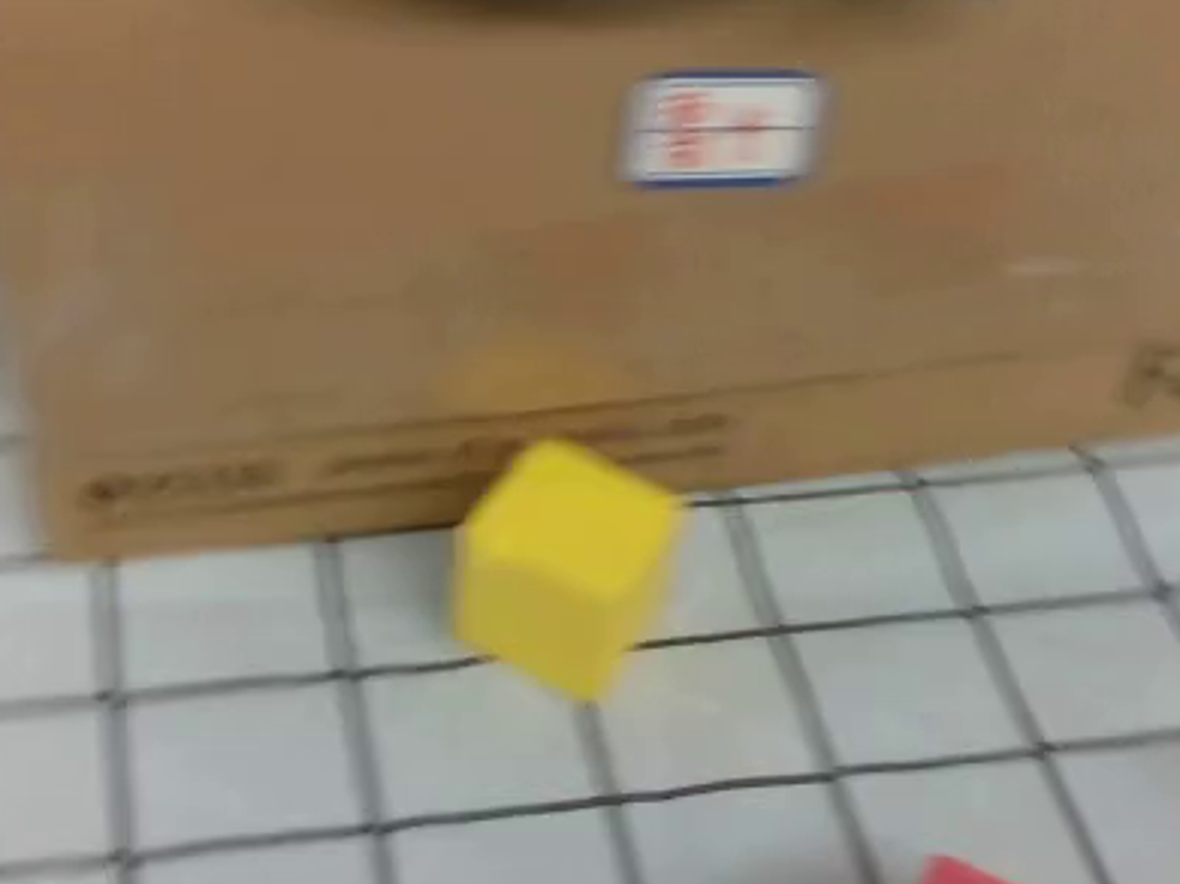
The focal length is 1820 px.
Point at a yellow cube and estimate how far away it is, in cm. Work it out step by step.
Position in the image: (562, 547)
Opposite edges: (513, 662), (611, 465)
Size in pixels = √((611 − 513)² + (662 − 465)²) = 220 px
True size ≈ 4.8 cm
Distance = focal length × true size / size in pixels = 1820 × 4.8 / 220 = 39.7 cm
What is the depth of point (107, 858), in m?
0.36
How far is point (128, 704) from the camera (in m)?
0.39
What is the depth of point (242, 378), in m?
0.37
